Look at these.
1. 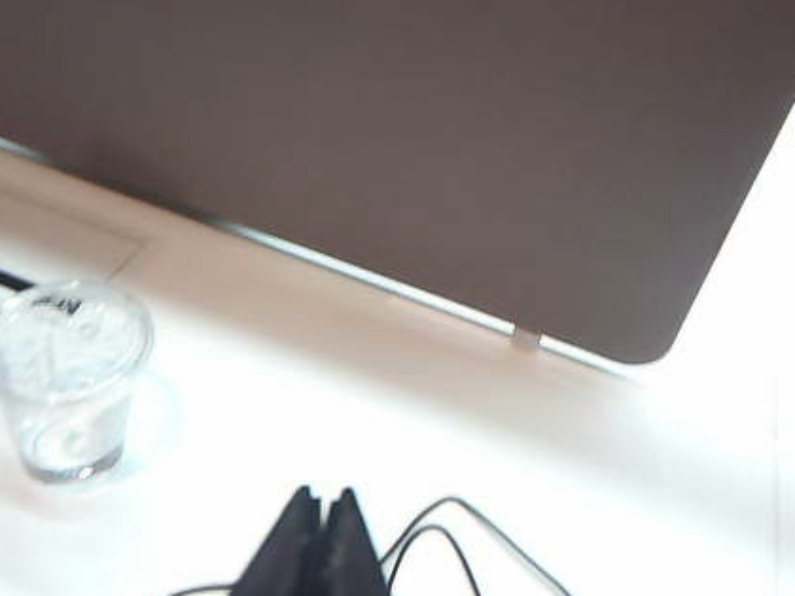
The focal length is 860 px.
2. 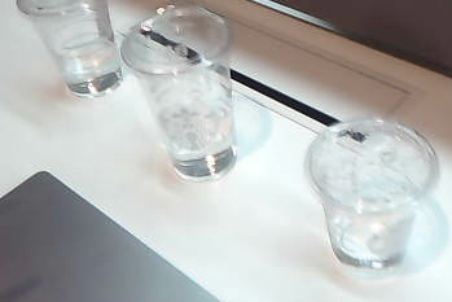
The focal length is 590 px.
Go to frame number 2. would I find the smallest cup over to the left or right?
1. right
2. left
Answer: 1
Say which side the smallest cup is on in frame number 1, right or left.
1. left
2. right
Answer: 1
